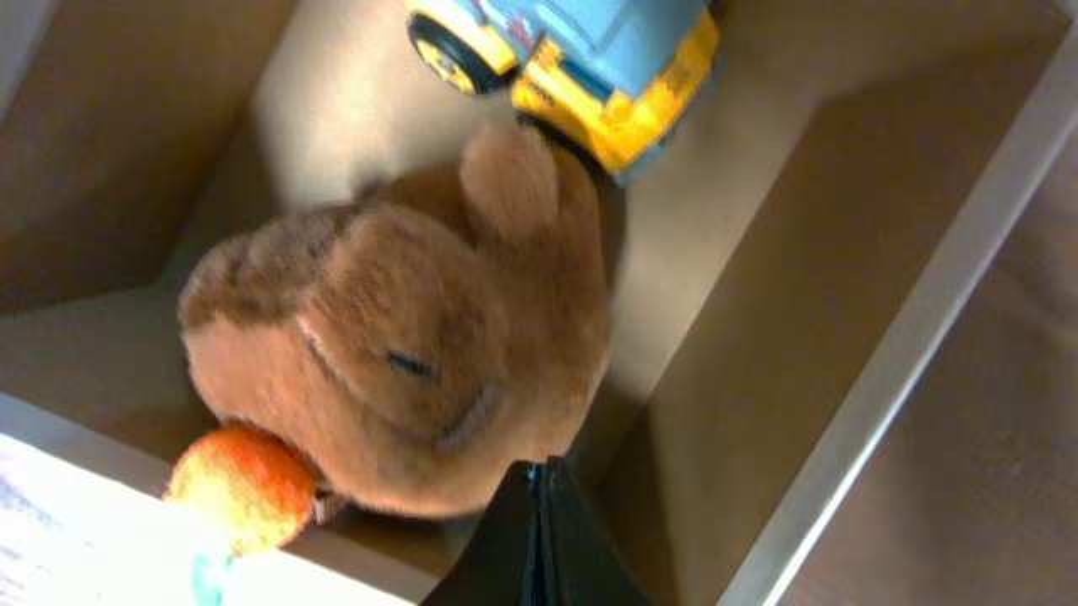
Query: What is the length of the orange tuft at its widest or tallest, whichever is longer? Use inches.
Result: 1.0 inches.
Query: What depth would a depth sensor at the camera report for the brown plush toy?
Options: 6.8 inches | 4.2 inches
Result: 4.2 inches
